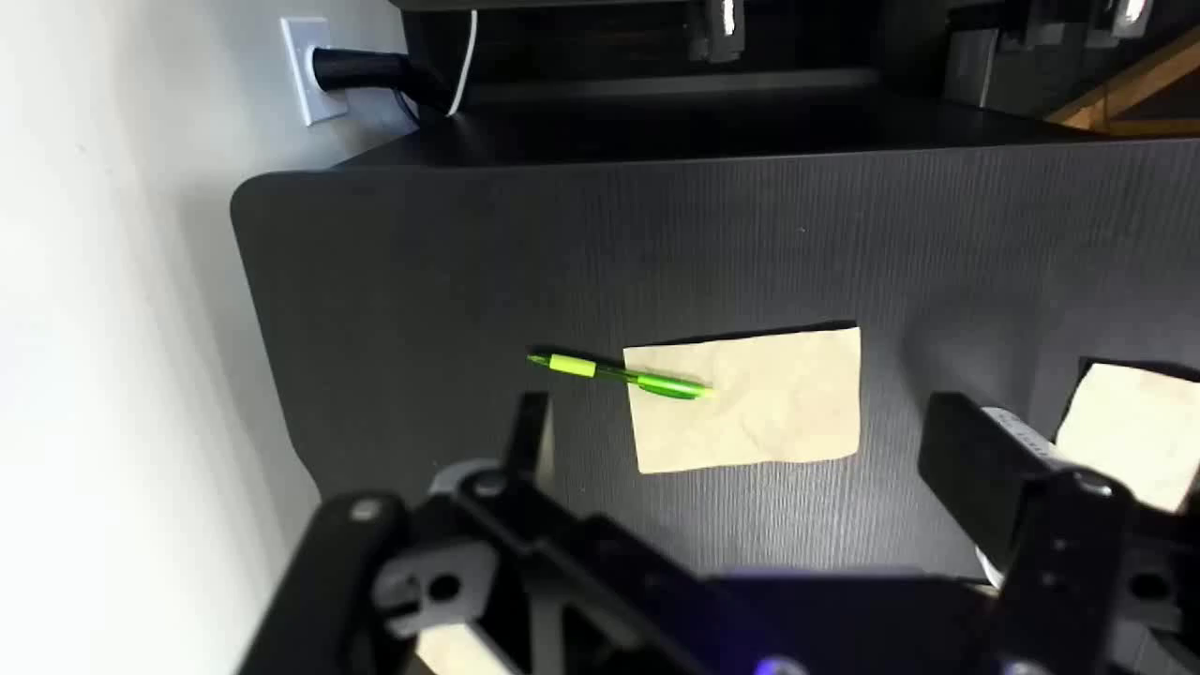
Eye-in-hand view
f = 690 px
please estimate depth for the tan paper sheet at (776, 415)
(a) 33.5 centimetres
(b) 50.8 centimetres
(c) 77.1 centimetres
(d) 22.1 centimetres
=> b
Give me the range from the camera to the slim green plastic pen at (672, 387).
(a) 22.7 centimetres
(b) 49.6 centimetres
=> b
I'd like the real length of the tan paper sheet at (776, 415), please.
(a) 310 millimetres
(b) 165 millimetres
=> b
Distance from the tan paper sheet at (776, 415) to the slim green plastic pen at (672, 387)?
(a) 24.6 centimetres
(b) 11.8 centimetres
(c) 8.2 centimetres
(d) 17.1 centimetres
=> c
